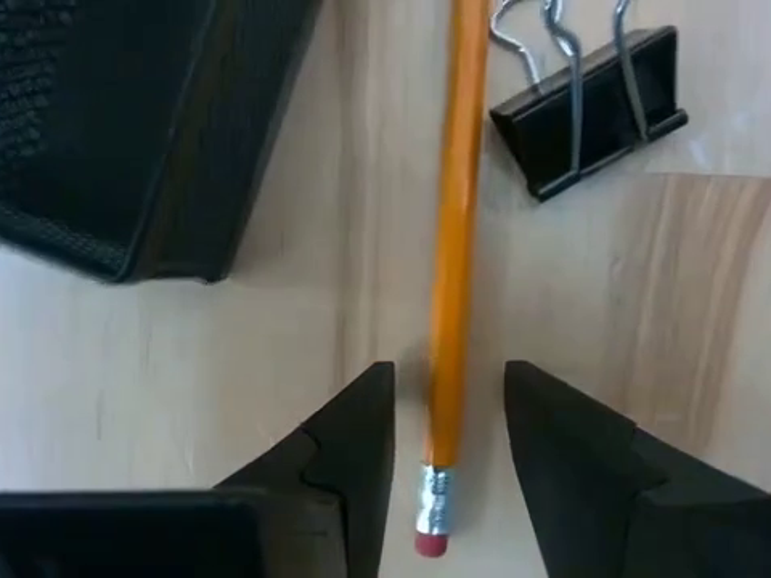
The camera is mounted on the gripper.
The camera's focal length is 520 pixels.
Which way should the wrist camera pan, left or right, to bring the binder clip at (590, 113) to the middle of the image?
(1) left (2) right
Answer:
(2) right
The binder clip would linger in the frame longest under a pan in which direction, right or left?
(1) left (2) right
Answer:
(2) right
